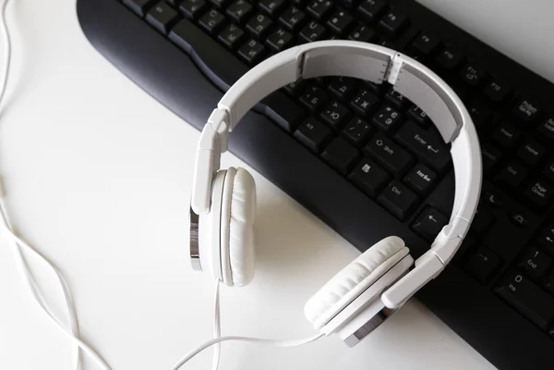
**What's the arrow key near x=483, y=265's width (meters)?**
0.016 m

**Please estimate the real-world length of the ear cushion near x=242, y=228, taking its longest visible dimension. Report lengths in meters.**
0.064 m

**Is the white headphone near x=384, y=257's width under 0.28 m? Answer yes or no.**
yes

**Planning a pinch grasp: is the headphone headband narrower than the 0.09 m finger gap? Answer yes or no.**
no

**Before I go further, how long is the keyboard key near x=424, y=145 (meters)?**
0.036 m

